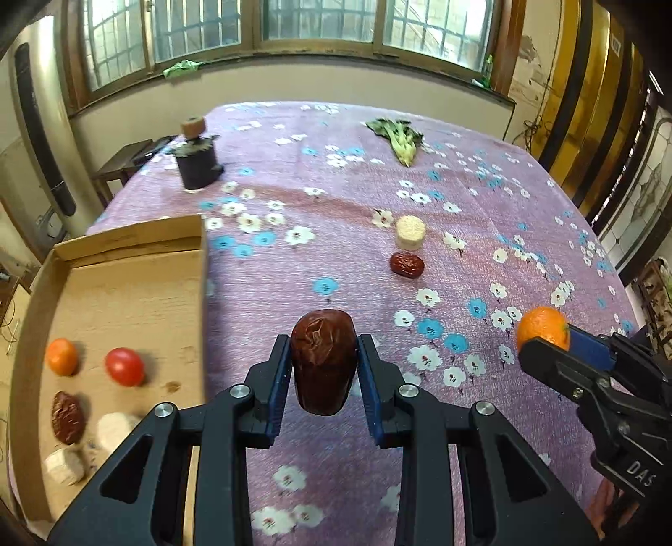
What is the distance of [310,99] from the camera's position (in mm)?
1053

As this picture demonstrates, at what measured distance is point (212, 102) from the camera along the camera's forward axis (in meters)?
1.04

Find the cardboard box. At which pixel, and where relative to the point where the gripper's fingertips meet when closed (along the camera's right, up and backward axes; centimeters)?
(125, 234), offset (-19.3, 7.4, -6.7)

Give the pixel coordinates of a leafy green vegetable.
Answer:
(399,139)

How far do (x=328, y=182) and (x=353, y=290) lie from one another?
16.4cm

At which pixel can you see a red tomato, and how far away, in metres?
(124, 366), 0.130 metres

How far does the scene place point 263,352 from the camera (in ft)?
0.59

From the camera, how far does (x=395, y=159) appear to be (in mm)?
373

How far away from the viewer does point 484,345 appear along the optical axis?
0.608 feet

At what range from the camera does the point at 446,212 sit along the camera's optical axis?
0.29 metres

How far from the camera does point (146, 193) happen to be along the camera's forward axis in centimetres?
29.3

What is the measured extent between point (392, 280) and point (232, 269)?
0.14 m

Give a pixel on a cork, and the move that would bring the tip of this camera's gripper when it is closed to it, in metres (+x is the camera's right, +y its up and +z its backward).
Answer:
(193, 127), offset (-0.163, 0.221, -0.126)

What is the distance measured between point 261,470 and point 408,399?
0.12 metres

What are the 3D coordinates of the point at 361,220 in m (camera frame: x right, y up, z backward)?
(0.041, 0.059, -0.271)

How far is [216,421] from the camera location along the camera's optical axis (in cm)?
6.3

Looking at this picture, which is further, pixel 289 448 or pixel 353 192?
pixel 353 192

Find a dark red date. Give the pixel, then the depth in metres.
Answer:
(322, 357), 0.101 metres

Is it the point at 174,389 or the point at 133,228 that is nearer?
the point at 174,389

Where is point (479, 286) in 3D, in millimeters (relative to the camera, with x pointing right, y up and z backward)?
(155, -11, -225)

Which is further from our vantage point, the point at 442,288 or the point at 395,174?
the point at 395,174

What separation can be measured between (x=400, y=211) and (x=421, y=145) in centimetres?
24.2
